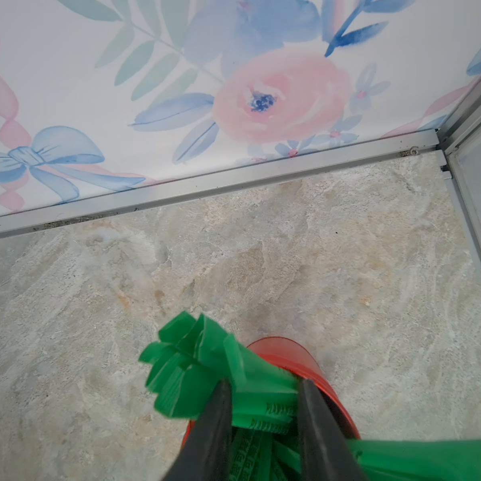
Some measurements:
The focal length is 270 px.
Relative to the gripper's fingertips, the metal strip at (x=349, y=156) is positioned 101 millimetres right, 23 millimetres up and 299 millimetres forward.
